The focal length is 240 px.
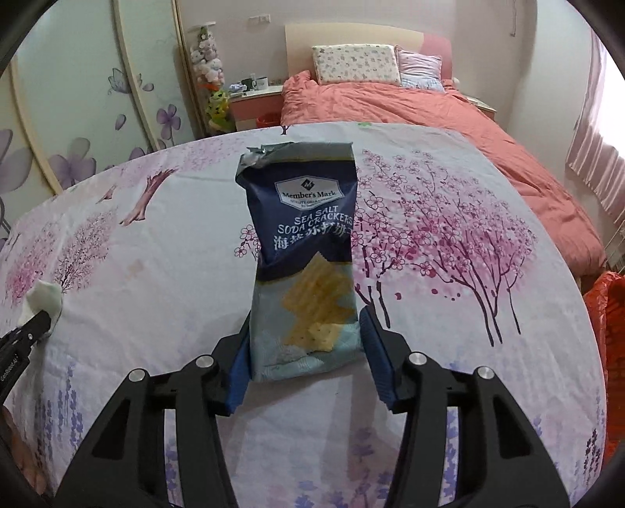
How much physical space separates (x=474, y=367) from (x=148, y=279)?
0.22 meters

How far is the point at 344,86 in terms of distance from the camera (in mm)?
1366

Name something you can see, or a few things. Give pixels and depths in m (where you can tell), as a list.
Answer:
- orange bag (606, 313)
- sock (45, 297)
- coral duvet (430, 113): 1.077 m

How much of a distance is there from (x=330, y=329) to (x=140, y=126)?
164.2cm

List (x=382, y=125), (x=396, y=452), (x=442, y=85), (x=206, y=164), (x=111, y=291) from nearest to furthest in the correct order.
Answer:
(x=396, y=452), (x=111, y=291), (x=206, y=164), (x=382, y=125), (x=442, y=85)

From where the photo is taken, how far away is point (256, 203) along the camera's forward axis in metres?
0.09

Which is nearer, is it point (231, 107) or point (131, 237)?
point (131, 237)

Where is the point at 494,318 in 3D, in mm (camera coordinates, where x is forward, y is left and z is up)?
(117, -115, -40)

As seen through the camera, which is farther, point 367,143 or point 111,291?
point 367,143

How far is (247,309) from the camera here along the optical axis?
13.3cm

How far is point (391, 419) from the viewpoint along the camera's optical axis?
0.300ft

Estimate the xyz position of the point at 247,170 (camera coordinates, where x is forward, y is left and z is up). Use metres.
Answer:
(0.094, 0.027, 0.035)

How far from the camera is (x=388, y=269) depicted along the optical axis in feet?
0.48

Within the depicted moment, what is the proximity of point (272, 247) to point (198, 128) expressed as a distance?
235.8cm

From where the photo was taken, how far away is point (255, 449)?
84 mm

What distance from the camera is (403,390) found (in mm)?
61

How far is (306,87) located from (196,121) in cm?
113.0

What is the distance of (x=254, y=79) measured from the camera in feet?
5.08
